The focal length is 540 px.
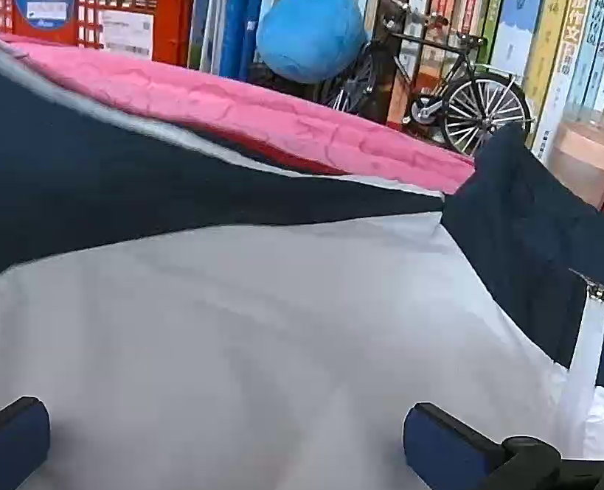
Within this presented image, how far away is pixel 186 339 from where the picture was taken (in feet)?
0.563

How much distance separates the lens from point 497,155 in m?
0.264

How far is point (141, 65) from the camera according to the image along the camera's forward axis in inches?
16.13

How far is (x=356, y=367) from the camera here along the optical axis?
173mm

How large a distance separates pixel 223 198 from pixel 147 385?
9.5 centimetres

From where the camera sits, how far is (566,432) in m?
0.163

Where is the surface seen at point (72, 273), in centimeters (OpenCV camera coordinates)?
(-8.2, 1.0, 18.8)

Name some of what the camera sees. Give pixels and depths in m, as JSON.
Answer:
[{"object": "navy-and-white zip-front jacket", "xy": [218, 345], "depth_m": 0.172}]

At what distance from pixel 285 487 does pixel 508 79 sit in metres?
0.328

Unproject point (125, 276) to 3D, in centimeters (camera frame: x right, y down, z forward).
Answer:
(-6.3, 1.1, 19.2)

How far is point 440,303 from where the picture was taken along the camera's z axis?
0.203 metres

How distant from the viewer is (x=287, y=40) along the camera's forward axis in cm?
34.9

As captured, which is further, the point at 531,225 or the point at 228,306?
the point at 531,225

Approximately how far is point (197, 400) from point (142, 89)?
11.56 inches

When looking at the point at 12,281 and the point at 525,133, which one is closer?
the point at 12,281

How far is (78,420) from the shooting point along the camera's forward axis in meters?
0.137

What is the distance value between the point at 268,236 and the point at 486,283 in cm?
9.0

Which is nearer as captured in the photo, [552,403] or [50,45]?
[552,403]
